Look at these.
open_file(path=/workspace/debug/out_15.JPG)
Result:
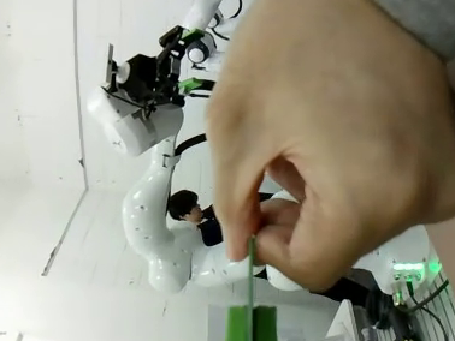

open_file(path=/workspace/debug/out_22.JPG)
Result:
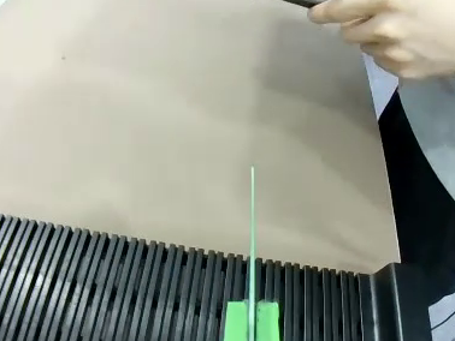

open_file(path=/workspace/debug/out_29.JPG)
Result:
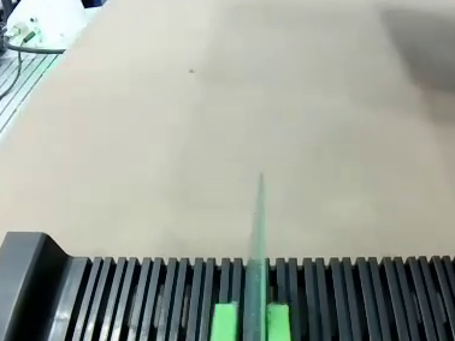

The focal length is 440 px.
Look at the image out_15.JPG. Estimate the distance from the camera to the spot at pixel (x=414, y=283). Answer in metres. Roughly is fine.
I'd say 0.9 m.
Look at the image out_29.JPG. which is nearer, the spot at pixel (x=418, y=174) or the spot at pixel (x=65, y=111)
The nearer one is the spot at pixel (x=418, y=174).
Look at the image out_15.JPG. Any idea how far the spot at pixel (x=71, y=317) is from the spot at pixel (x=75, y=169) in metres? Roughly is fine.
Straight line: 1.5 m.
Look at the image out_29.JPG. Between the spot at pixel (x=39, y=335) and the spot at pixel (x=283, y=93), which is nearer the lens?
Should be the spot at pixel (x=39, y=335).
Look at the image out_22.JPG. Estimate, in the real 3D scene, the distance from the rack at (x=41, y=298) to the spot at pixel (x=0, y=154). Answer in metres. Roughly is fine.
0.2 m
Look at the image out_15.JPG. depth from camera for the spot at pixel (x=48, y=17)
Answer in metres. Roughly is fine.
Its depth is about 3.0 m.
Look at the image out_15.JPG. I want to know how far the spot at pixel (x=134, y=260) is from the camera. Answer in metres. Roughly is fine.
It's roughly 3.3 m from the lens.
